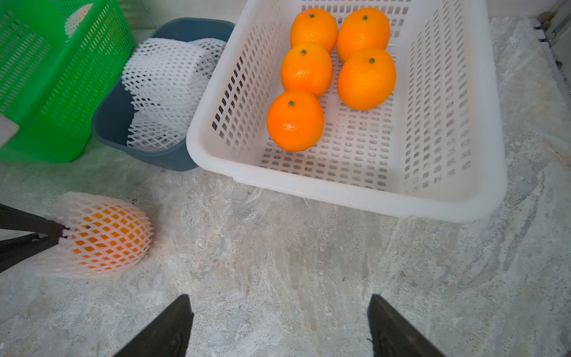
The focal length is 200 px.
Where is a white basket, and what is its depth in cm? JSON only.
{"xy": [340, 191], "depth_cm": 16.2}
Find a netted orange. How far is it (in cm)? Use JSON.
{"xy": [108, 235], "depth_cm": 22.0}
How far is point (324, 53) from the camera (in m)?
0.279
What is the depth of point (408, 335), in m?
0.068
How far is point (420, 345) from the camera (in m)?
0.064
